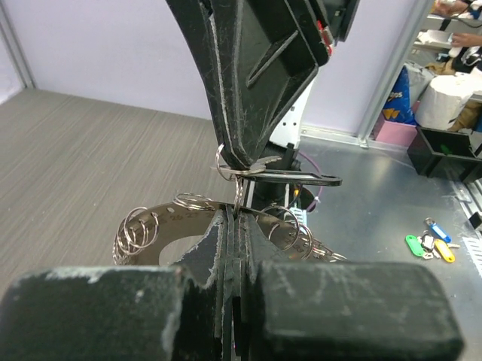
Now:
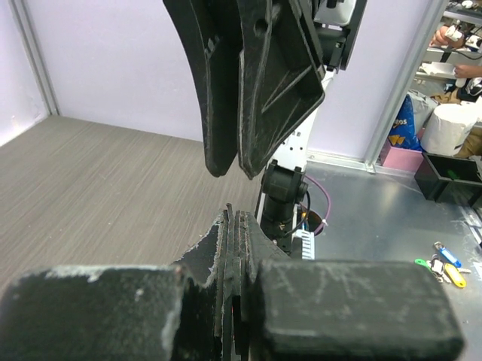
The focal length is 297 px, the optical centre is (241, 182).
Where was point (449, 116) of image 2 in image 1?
[445, 88]
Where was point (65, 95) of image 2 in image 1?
[40, 66]
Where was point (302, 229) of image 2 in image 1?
[294, 207]
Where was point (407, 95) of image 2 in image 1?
[403, 67]
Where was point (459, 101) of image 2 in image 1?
[454, 72]
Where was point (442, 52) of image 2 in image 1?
[442, 19]
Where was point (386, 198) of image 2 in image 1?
[378, 173]
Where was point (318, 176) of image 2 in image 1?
[310, 151]
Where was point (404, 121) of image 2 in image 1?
[400, 94]
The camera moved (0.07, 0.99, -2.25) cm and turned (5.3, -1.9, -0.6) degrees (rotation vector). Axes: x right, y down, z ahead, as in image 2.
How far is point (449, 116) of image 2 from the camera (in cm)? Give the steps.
Match in image 1: (445, 88)
Lens distortion: small
Corrected for the turn = (445, 88) rotated by (-5.3, 1.9, 0.6) degrees = (455, 118)
Shift in x = 455 - 449 = 6 px, too small to triangulate
Estimated depth ≈ 76.1 cm
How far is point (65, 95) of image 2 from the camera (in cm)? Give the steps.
Match in image 1: (40, 66)
Lens distortion: small
Corrected for the turn = (40, 66) rotated by (-5.3, 1.9, 0.6) degrees = (61, 97)
Shift in x = 61 - 65 = -4 px, too small to triangulate
Estimated depth ≈ 91.0 cm
